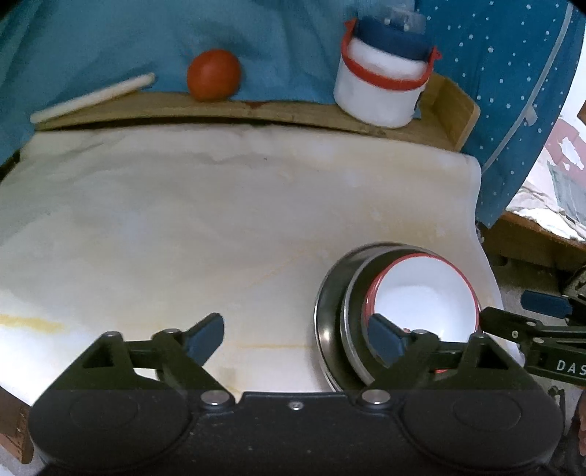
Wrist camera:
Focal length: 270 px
1. From where the camera sits, does the steel bowl seen at [353, 311] lie nearer than the point at [463, 268]? Answer yes or no.
yes
2. The wider steel plate seen at [326, 315]: more than 5 in from the lens or not? Answer yes or no.
yes
3. Give me the depth of the point at [176, 170]. [inches]
11.5
4. Camera distance of the white enamel bowl seen at [421, 300] (inches)?
6.6
